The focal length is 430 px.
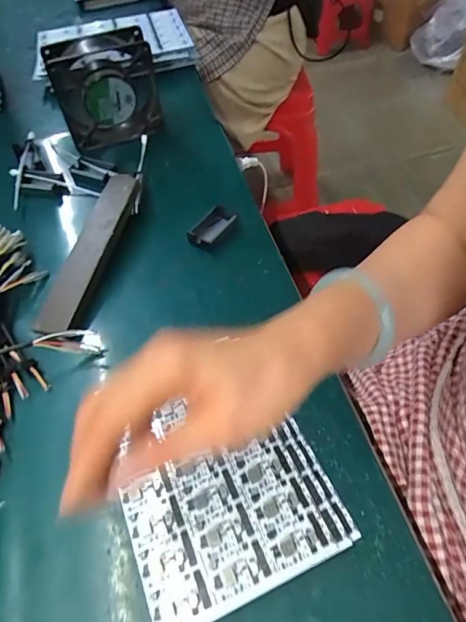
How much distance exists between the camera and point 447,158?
1.699 meters

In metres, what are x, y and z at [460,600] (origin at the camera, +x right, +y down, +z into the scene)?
(0.174, 0.220, 0.330)

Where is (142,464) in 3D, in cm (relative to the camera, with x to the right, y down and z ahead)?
(-4.3, 7.4, 20.9)

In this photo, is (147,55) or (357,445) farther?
(147,55)

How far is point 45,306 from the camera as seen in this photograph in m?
0.413

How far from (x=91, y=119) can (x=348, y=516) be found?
0.518 m

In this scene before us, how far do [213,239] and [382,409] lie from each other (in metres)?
0.236

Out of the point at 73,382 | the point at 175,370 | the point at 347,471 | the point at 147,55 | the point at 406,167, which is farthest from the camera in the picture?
the point at 406,167

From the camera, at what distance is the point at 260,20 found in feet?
2.946

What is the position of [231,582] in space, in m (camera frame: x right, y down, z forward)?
(-0.001, 0.167, 0.267)

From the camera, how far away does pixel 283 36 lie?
966mm

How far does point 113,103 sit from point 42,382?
349mm

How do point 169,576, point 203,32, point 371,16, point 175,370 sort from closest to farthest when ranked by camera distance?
point 175,370
point 169,576
point 203,32
point 371,16

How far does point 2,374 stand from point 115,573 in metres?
0.187

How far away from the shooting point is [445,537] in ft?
1.090

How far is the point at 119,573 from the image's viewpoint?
0.942ft

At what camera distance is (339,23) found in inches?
77.70

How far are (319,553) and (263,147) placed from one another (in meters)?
1.549

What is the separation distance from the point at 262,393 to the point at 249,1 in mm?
948

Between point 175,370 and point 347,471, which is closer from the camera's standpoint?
point 175,370

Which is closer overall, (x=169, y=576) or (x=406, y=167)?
(x=169, y=576)

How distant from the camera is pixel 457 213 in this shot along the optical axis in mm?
336

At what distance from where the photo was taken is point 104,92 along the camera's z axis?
51.4cm
